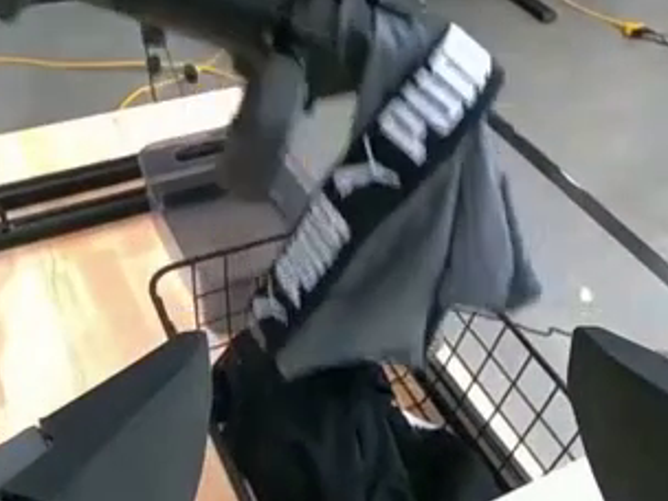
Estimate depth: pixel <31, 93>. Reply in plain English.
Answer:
235.0 centimetres or so.
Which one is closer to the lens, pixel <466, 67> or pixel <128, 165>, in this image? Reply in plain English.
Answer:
It's pixel <466, 67>.
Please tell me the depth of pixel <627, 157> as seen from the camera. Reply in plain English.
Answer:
Close to 245.0 centimetres.
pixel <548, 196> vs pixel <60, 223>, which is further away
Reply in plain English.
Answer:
It's pixel <548, 196>.
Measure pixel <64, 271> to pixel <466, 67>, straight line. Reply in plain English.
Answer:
Best guess: 48.1 centimetres.
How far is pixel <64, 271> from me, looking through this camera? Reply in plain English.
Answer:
Estimated at 66.1 centimetres.
